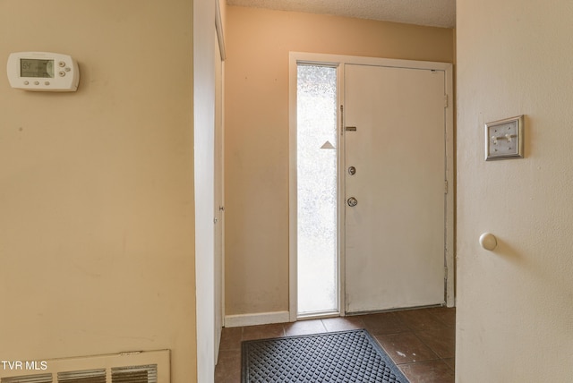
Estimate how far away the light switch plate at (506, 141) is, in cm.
75.0
